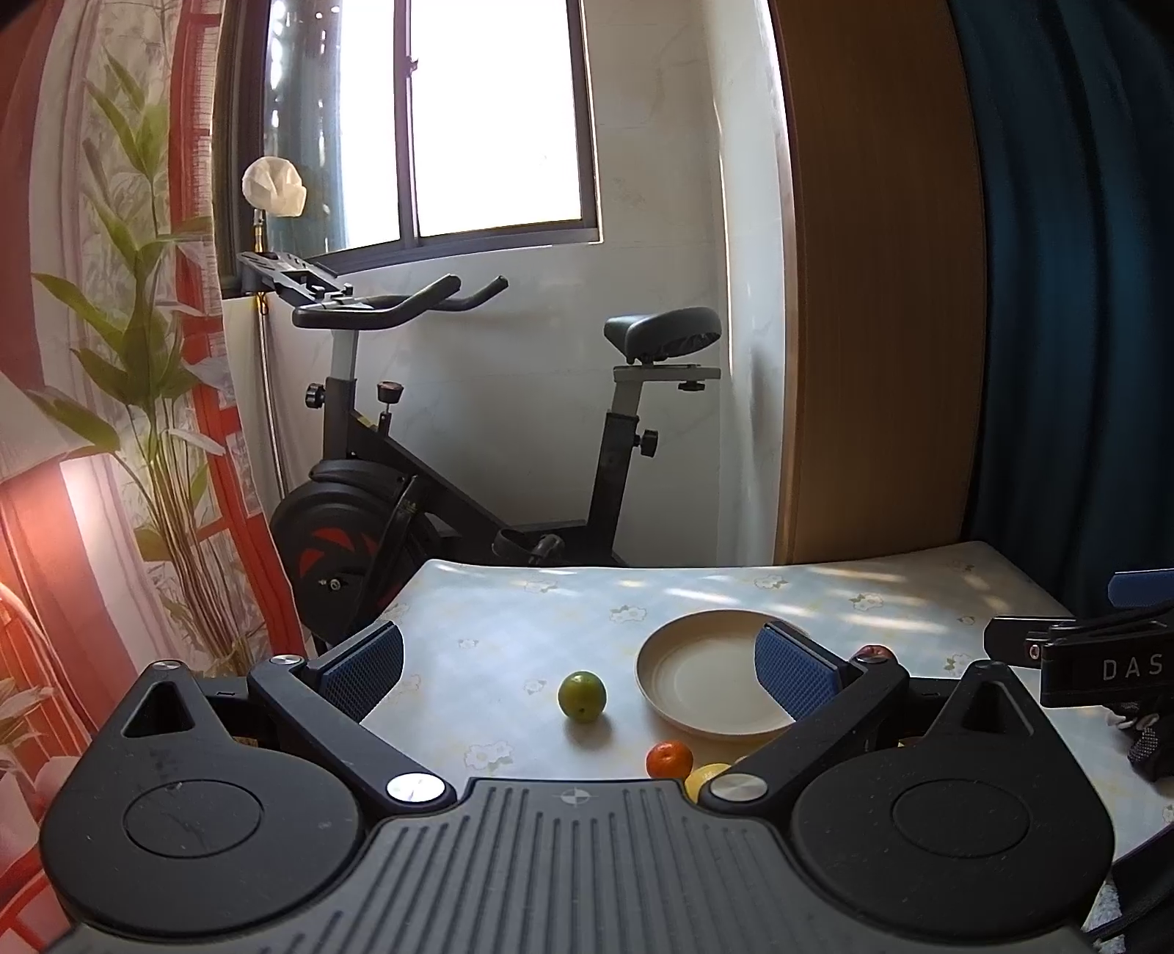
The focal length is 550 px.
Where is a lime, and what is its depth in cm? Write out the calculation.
Location: (582, 698)
Opposite edges: (558, 697), (607, 697)
Apparent size = 607 - 558 = 49 px
True size ≈ 4.5 cm
Distance = focal length × true size / apparent size = 550 × 4.5 / 49 = 50.5 cm
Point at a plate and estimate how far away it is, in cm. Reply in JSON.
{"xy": [698, 683], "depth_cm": 52.6}
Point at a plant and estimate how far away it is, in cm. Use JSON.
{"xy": [147, 441], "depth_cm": 58.0}
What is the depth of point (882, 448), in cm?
69.8
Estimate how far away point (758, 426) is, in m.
0.940
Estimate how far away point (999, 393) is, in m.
0.638
